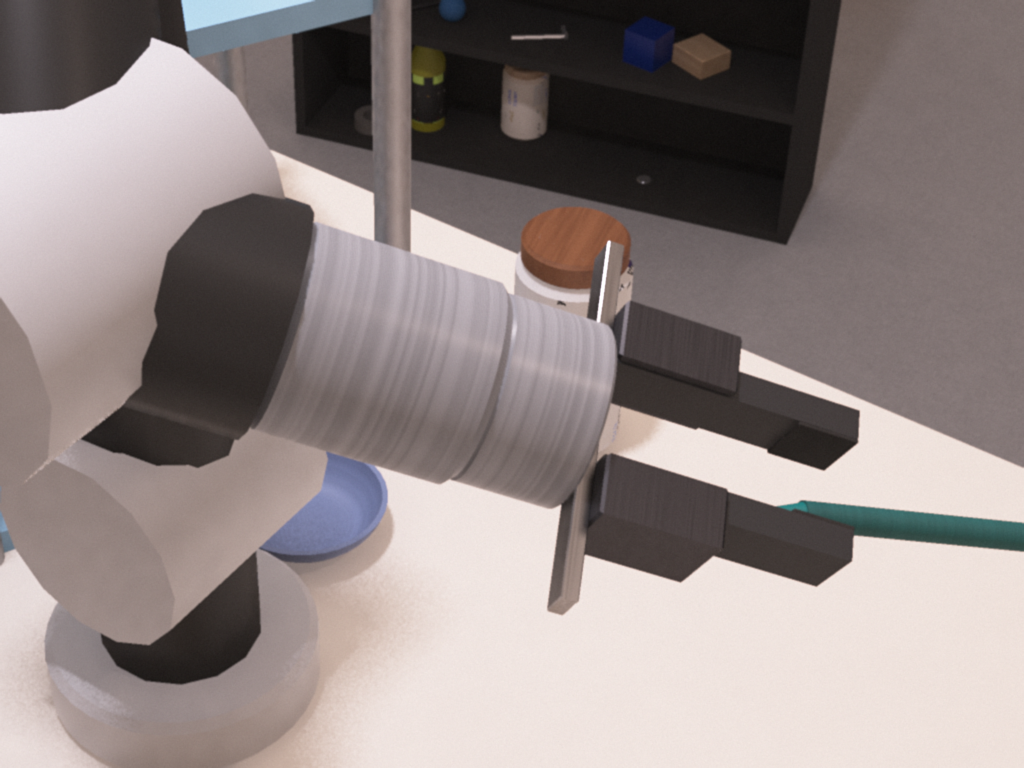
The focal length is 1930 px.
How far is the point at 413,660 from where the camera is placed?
3.129 feet

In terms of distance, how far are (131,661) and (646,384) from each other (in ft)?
1.183

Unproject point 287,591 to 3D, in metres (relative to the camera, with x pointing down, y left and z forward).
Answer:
(0.101, 0.109, 0.939)

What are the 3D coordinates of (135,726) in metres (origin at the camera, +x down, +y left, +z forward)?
(0.155, 0.170, 0.873)

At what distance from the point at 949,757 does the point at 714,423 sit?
345 mm

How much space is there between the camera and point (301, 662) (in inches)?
35.65

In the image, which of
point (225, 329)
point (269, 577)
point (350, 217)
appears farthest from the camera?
point (350, 217)

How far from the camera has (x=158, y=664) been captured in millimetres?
883

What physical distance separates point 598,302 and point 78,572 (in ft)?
1.029

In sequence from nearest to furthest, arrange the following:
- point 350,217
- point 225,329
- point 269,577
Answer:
point 225,329 < point 269,577 < point 350,217

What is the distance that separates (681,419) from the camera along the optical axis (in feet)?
2.127

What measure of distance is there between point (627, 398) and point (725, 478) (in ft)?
1.425

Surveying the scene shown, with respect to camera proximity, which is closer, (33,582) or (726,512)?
(726,512)

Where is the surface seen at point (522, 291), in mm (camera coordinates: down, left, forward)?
(-48, -5, 1012)

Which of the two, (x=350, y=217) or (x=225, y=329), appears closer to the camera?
(x=225, y=329)

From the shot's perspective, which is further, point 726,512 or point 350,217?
point 350,217

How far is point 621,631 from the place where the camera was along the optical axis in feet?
3.194

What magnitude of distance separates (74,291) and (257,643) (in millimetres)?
413

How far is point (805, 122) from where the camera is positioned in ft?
8.899

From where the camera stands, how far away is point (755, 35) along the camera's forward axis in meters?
2.845

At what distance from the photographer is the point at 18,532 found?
33.42 inches

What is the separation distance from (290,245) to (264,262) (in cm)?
1.0

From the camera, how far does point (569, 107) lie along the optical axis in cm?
303.2
